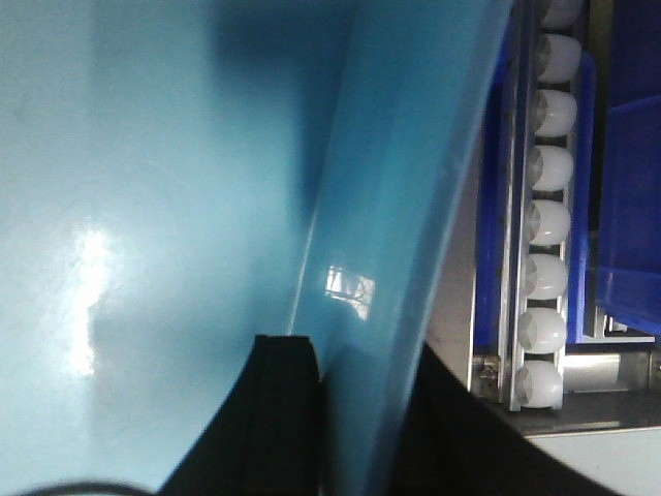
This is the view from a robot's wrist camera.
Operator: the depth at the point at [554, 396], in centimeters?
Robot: 29.7
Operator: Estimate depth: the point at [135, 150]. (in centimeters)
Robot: 16.7
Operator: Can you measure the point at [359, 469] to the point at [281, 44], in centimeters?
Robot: 13.7
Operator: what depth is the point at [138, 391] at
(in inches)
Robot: 7.2
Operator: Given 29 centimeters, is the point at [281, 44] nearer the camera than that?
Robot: yes
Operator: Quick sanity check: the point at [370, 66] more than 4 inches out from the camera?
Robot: yes
